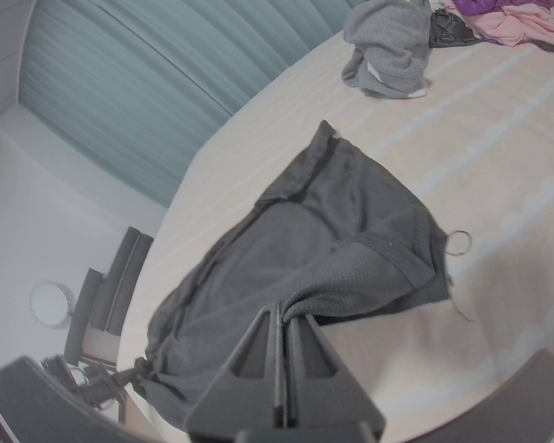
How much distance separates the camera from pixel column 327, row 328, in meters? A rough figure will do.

About 0.15 meters

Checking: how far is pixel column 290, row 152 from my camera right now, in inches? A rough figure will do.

About 13 inches

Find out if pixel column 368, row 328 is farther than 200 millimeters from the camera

No

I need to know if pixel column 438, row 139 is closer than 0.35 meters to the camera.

Yes

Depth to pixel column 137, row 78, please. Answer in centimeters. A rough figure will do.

About 104 centimeters

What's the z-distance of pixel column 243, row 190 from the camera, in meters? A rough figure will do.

About 0.39 meters

